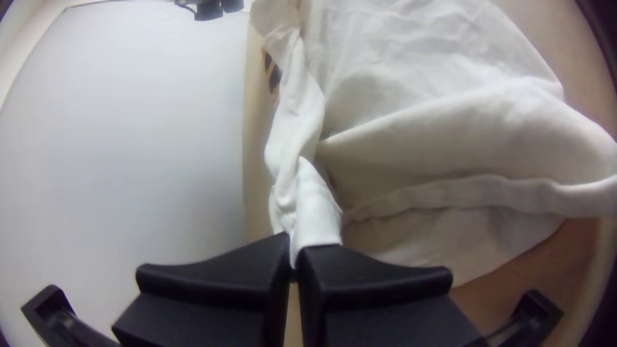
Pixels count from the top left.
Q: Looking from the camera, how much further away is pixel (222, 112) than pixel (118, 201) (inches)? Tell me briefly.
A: 9.6 inches, approximately.
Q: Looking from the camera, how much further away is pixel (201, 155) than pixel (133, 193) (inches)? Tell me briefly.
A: 5.3 inches, approximately.
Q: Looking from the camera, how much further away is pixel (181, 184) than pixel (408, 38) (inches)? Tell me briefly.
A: 18.8 inches, approximately.
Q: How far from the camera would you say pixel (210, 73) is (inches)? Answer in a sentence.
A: It's 30.2 inches away.
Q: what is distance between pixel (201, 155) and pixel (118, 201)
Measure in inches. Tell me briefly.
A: Roughly 12.1 inches in a straight line.
